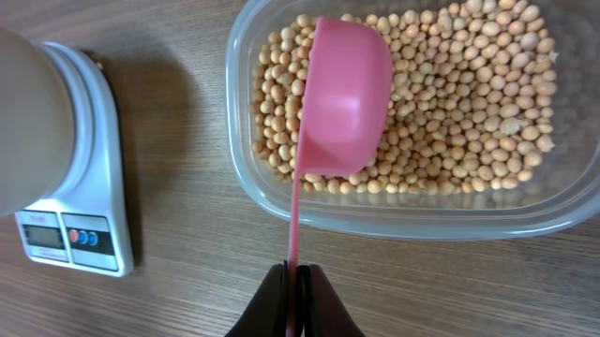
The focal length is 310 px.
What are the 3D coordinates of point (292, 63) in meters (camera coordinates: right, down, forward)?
(-0.002, -0.052, 0.151)

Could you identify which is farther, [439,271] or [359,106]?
[439,271]

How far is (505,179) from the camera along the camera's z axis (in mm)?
140

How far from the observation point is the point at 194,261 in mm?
263

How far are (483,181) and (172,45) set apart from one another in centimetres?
24.7

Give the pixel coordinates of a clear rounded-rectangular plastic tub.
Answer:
(394, 223)

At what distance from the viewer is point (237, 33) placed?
14.5 cm

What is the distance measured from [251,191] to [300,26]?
8.5 centimetres

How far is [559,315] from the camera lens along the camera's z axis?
168mm

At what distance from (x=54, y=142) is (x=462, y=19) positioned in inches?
10.94

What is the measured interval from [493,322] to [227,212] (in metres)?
0.194

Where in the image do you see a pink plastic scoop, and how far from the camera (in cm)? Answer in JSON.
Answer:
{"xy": [342, 103], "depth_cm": 12.0}

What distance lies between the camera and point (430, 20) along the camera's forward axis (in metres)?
0.148

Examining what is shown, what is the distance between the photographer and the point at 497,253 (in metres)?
0.177

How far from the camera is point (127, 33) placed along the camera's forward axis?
0.270m

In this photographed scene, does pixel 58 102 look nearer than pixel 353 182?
No

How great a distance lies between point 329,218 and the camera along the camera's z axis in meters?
0.142

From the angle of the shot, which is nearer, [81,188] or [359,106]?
[359,106]

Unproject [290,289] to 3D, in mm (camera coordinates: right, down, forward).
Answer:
(-2, 33, 83)
